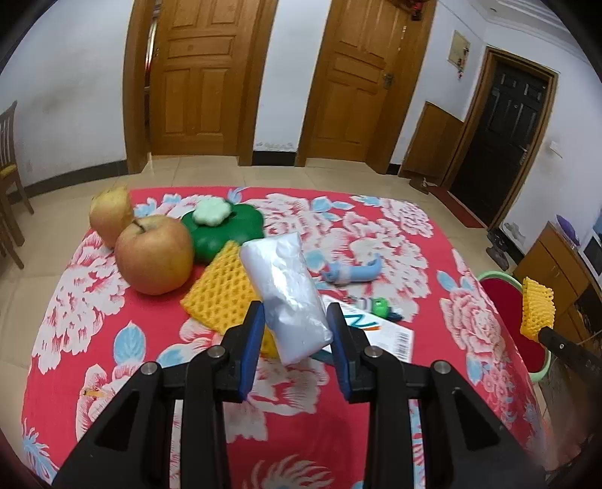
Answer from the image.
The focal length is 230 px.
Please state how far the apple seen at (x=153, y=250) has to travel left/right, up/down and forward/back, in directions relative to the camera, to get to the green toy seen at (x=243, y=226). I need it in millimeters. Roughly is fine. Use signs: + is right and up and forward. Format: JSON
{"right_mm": 51, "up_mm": 24, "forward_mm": 82}

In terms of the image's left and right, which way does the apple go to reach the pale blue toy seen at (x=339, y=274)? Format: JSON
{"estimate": "right"}

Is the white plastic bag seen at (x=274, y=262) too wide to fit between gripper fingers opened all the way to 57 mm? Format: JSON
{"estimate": false}

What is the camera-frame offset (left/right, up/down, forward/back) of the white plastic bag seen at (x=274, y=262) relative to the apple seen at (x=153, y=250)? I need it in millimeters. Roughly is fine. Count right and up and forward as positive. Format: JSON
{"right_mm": 94, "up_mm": -6, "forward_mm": -25}

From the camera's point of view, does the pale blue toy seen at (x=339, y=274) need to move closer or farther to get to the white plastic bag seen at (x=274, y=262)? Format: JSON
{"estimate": "closer"}

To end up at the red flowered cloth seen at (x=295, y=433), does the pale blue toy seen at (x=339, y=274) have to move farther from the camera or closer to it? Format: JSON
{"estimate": "closer"}

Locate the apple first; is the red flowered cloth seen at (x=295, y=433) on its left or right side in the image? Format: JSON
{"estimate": "right"}

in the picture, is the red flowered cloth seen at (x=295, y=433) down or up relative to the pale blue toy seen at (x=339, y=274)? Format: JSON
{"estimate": "down"}

